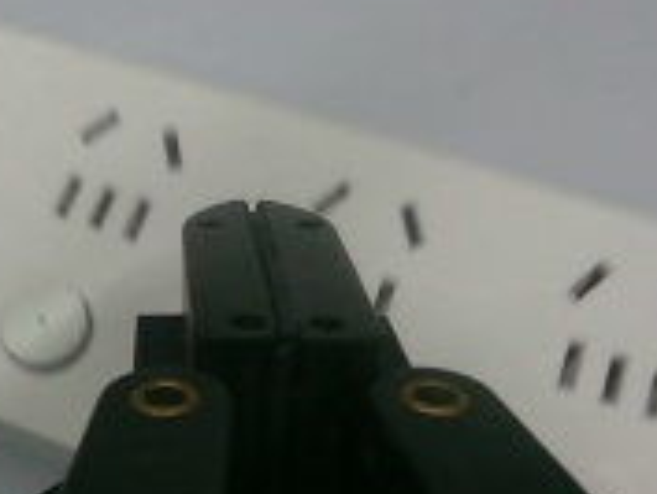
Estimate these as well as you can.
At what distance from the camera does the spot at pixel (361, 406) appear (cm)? 8.0 cm.
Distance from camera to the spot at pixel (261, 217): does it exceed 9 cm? Yes.
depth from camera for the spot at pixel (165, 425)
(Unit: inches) Around 2.8 in.
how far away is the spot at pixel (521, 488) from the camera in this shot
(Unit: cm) That's 6.7 cm.
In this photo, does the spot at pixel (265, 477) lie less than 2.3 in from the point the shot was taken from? No.
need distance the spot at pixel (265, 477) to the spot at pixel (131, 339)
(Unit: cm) About 4.6 cm apart.
